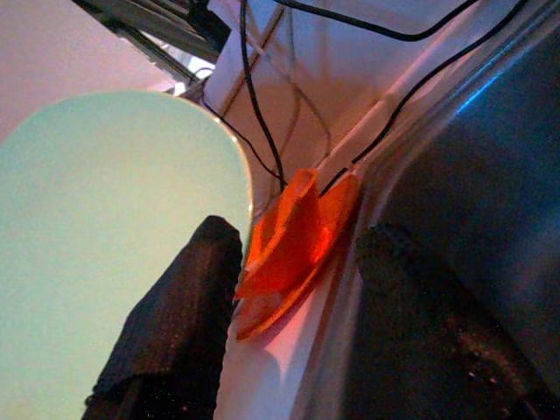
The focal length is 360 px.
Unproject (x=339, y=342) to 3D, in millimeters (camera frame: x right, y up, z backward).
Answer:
(39, -90, -231)

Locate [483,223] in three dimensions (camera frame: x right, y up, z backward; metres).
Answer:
(0.192, -0.016, -0.330)

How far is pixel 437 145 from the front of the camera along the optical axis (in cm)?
33.0

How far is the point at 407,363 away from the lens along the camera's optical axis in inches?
2.83

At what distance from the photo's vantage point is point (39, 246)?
0.204 m

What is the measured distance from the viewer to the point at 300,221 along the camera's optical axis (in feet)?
1.075

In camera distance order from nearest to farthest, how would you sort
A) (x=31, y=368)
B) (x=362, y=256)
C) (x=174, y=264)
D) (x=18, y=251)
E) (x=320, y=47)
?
(x=174, y=264), (x=362, y=256), (x=31, y=368), (x=18, y=251), (x=320, y=47)

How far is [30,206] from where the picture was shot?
0.215 metres

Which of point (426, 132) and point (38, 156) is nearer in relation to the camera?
point (38, 156)

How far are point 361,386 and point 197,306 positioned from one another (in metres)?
0.179

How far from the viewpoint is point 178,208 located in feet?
0.623

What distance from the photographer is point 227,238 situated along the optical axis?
0.284 feet

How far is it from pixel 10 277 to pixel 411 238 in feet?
0.698

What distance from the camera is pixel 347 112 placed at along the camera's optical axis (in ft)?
1.504

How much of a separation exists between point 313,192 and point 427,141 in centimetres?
11.9

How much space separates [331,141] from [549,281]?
0.963 feet

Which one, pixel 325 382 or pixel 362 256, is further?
pixel 325 382

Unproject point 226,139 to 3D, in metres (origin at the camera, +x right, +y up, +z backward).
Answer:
(-0.026, 0.033, -0.172)

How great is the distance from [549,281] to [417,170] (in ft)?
0.501

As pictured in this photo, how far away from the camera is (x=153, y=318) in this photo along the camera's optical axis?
0.063 meters

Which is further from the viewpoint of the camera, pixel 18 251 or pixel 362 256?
pixel 18 251

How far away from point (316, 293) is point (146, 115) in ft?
0.670

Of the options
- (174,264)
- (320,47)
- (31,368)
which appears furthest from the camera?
(320,47)
